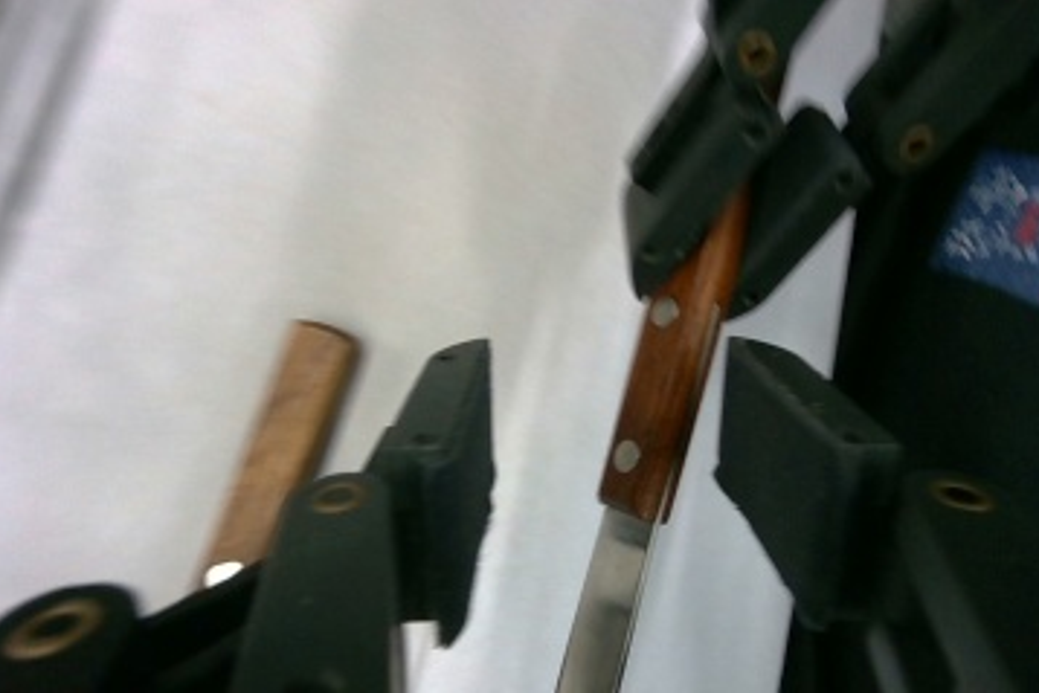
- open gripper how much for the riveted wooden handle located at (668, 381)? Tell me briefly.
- Maybe 1.4 cm.
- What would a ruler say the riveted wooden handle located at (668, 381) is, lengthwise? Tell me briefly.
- Best guess, 5.4 cm.
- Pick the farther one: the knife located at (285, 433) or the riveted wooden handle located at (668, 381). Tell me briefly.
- The knife is the farther one.
